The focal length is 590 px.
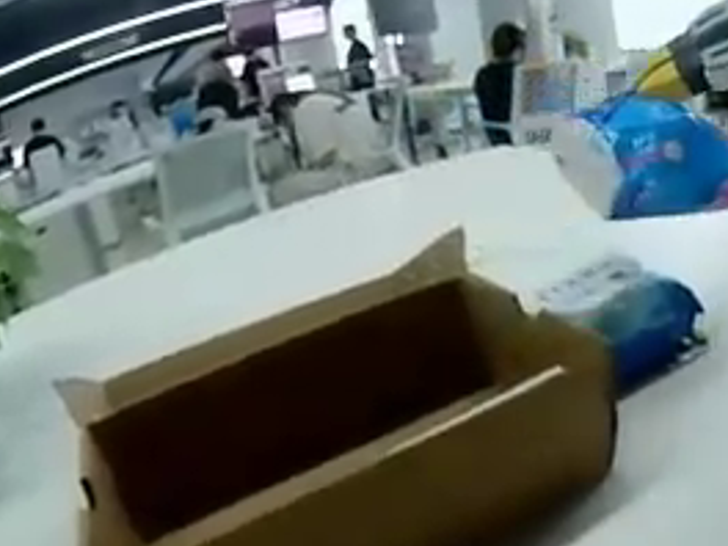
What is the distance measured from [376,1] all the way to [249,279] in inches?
137.97

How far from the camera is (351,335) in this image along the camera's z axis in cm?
39.7

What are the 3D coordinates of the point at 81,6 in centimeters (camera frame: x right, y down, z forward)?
(-299.4, -286.8, 515.5)

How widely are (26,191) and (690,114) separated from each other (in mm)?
5752

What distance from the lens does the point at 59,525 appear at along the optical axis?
15.34 inches

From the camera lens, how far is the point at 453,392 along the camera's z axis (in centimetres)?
42.8

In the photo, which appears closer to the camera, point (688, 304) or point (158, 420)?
point (158, 420)

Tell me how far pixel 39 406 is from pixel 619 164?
639 millimetres

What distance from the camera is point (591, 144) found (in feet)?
1.302

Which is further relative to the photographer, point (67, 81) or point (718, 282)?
point (67, 81)

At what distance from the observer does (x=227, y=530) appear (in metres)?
0.224

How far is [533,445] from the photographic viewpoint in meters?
0.281

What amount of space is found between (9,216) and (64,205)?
105.95 inches

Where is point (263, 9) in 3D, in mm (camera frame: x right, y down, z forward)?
(-651, -1624, 3305)

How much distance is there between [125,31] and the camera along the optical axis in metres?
5.722

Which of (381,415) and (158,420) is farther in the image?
(381,415)

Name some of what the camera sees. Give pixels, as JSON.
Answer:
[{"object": "open brown cardboard shoe box", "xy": [335, 461]}]

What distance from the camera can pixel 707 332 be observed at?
433 millimetres
